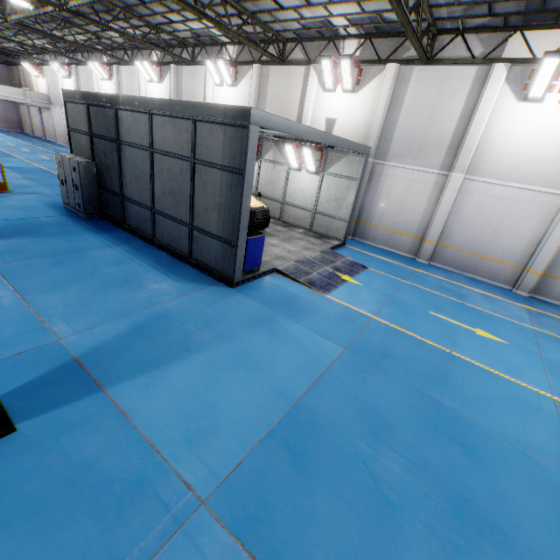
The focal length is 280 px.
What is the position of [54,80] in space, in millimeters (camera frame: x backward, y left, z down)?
(-31172, 25084, -22259)

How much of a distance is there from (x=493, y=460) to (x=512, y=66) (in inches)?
528

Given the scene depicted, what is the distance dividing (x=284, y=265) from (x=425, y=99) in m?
9.85

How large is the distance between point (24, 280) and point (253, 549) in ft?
24.6

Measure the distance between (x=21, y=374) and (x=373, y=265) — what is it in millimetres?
11286

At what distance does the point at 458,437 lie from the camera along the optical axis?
466cm

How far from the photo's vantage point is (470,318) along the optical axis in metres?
8.88

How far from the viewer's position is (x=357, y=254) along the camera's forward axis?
43.1ft

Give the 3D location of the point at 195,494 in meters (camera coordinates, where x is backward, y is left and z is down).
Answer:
(-3.29, 0.99, 2.53)

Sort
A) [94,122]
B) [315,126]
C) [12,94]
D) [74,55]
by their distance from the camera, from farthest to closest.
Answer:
1. [12,94]
2. [74,55]
3. [315,126]
4. [94,122]

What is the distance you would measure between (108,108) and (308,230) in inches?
379

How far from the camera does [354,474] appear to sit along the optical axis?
12.5 feet

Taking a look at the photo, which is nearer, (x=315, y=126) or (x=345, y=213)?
(x=345, y=213)

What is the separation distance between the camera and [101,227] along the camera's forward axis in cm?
1073

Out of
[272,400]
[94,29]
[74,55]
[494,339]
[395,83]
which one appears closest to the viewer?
[272,400]

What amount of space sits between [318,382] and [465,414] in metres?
2.76

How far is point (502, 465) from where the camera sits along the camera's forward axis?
4.31 m

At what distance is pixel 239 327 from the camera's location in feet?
21.0

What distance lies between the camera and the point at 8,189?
12.9 meters

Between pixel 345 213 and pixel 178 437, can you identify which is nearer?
pixel 178 437

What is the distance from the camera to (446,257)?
1320 cm

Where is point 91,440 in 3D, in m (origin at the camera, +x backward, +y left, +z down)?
(-3.65, 2.46, 2.09)

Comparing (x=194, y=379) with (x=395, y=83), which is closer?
(x=194, y=379)
